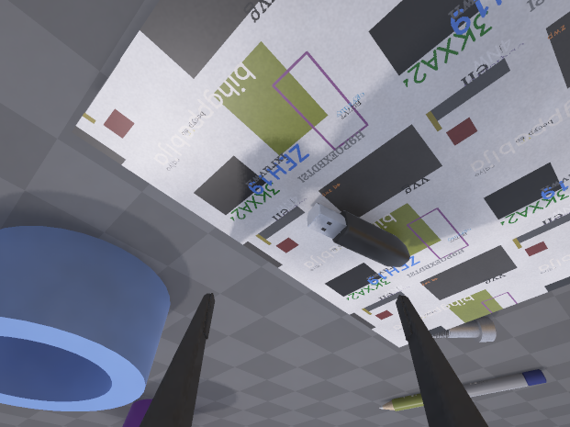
[request] Calculate the distance from the book at column 366, row 137 to the bolt at column 472, row 329. (in inches)
[reply] 6.7
[request] The pen at column 475, row 388 and the book at column 366, row 137: which of them is farther from the lens?
[reply] pen
[request] What's the additional depth of the bolt at column 472, row 329 compared with the spot at column 59, row 239? (in inches)
[reply] 2.0
[request] Range to the plug at column 358, row 236? (in inches)
[reply] 4.6
